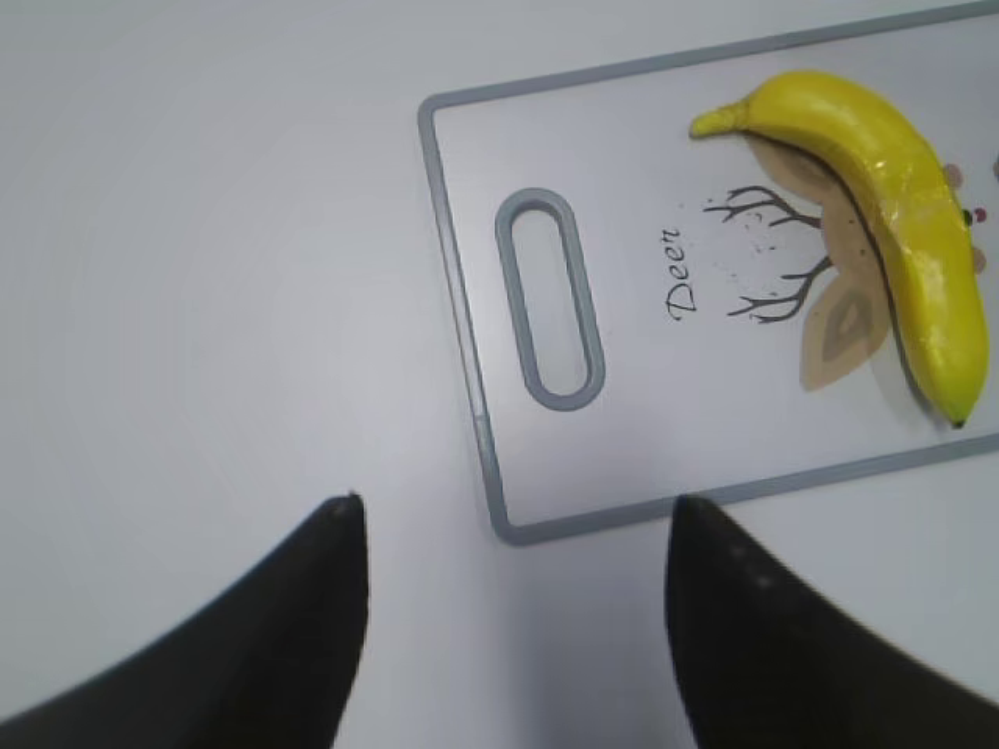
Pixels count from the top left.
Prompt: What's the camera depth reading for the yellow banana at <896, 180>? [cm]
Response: Depth: 35.0 cm.

